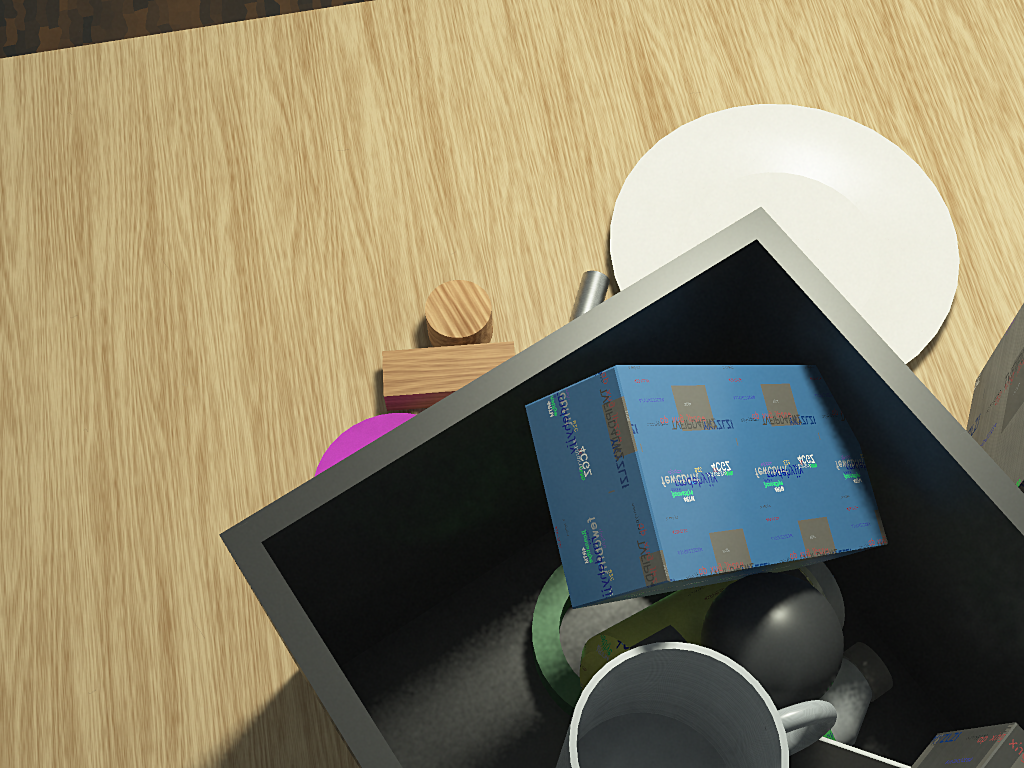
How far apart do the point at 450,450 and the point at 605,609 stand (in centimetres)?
20.9

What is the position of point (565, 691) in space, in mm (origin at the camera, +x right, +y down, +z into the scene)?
(29, 169, 762)

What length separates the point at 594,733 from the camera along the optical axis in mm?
650

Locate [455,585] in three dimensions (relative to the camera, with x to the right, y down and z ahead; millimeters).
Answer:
(-33, 117, 804)

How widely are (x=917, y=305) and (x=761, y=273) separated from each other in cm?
24.5

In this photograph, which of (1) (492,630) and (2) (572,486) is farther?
(1) (492,630)

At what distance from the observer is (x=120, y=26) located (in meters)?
1.827

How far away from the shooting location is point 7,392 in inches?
34.76

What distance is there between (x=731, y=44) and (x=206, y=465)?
1.567 ft

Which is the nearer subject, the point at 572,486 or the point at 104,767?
the point at 572,486

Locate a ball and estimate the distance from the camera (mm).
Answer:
(777, 635), 625 mm

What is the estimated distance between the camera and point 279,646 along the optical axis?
0.804 metres

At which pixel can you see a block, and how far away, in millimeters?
(436, 371), 860 millimeters

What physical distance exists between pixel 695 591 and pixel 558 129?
1.275ft

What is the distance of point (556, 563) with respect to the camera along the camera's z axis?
2.692 ft

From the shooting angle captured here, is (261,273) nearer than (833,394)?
No

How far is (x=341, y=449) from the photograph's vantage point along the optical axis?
0.856 metres

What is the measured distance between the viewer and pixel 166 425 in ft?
2.854

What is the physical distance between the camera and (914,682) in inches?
30.89
